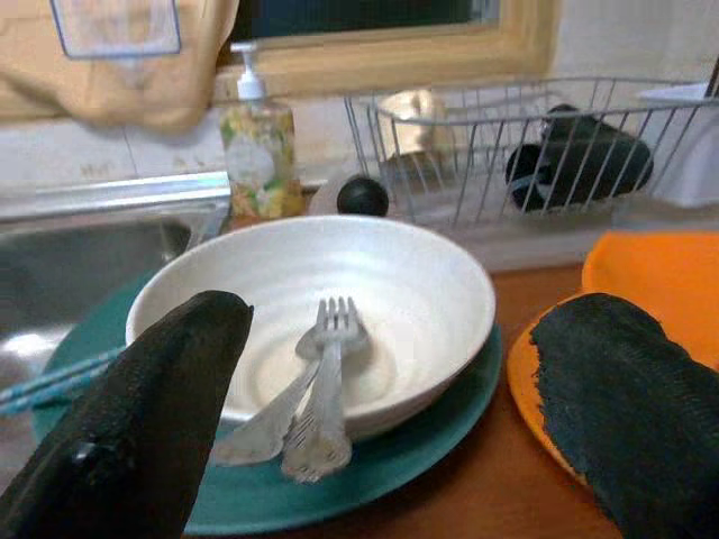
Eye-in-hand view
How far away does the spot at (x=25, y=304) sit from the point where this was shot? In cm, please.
55.6 centimeters from the camera.
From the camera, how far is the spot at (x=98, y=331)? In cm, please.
Roughly 26.5 centimeters.
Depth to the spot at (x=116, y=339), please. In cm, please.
26.2 centimeters, roughly.
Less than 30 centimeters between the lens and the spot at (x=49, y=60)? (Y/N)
N
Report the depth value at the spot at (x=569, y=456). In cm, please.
8.5 centimeters or so.
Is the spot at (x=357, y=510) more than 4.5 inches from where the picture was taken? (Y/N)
Y
